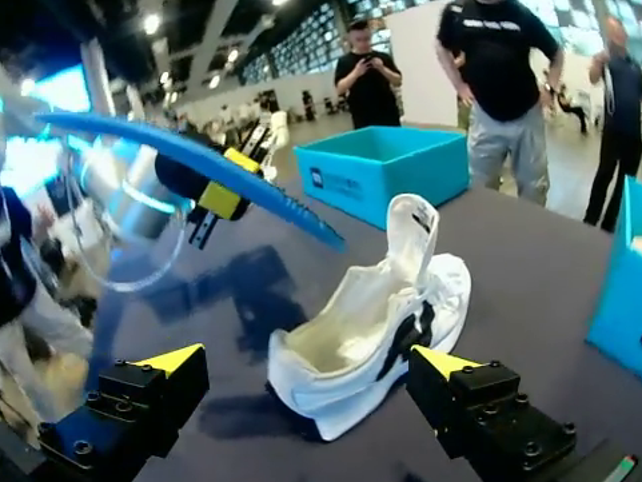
Q1. From the camera's point of view, which is nearer: the shoe located at 371,322 or the point at 170,142?
A1. the point at 170,142

Q2. Does the point at 329,143 lie beyond 100cm of the camera? True or false?
A2. false

Q3. I want to know how far the point at 422,383 is from the camera.
A3. about 9.6cm

Q4. How much larger is the depth of the point at 203,275 than that of the point at 210,355?
A4. about 19.3cm

Q5. Give me the depth of the point at 373,277.
A5. about 28.1cm

Q6. Does the point at 246,184 lie beyond 6cm of the camera? True or false?
A6. true

Q7. How far do you reckon the point at 210,355 is from the shoe located at 371,322?
A7. about 23.1cm

Q8. How far from the point at 373,277 is the point at 203,275?
A8. about 39.8cm

